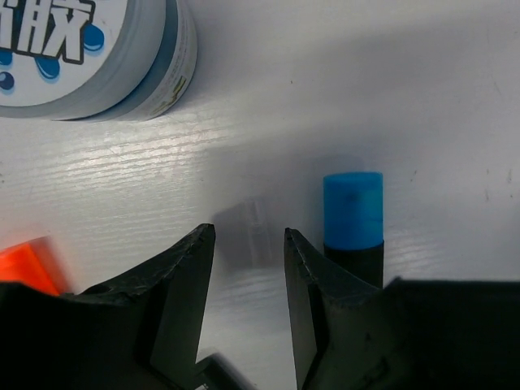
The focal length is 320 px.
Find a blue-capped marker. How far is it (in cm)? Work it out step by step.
Location: (353, 211)
Opposite edges: (324, 229), (383, 229)
Size in pixels = 383 - 324 = 59 px
True size ~ 2.6 cm
Distance = focal length * true size / size in pixels = 320 * 2.6 / 59 = 14.1 cm
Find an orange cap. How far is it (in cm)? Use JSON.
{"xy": [24, 268], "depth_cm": 14.8}
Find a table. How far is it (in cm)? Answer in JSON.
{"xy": [248, 231], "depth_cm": 15.6}
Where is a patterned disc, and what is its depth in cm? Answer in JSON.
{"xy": [89, 57], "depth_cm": 7.4}
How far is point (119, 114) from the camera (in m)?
0.106
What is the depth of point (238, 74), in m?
0.140
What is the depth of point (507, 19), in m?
0.135
